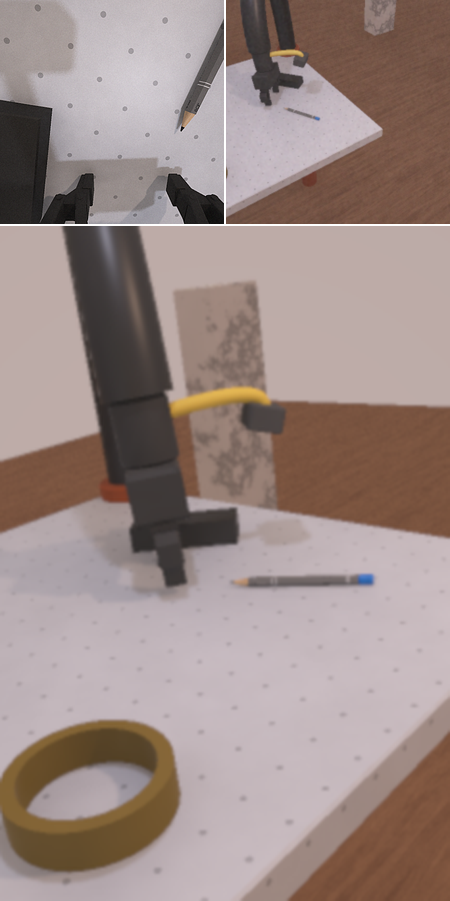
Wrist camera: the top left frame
The end effector points straight at the pencil @ (216, 59) after shifting six centimetres right and ten centimetres up.
